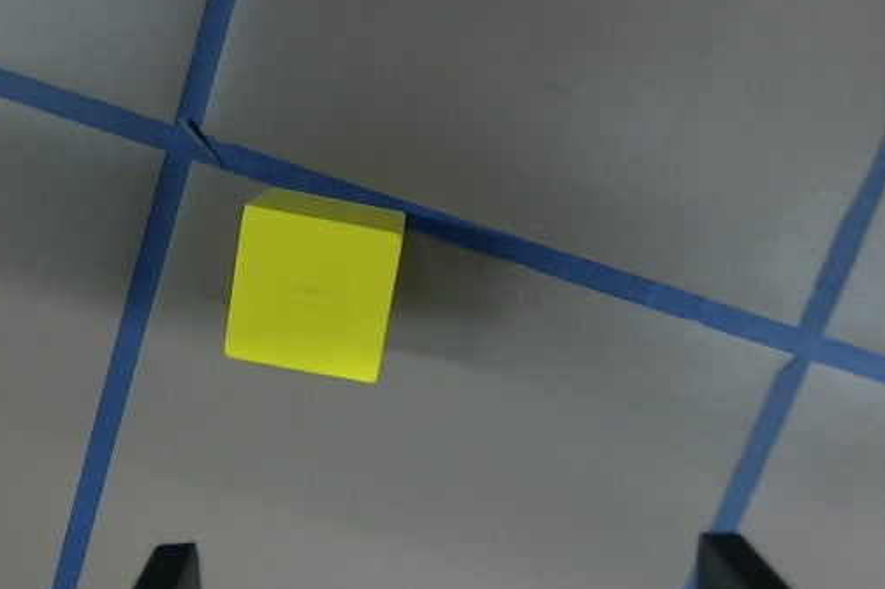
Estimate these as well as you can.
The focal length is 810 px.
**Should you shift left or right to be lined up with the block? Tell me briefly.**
Left!

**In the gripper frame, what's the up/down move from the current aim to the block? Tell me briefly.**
That's 51 millimeters up, gripper frame.

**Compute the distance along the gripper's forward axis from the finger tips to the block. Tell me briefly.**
Estimated 83 millimeters.

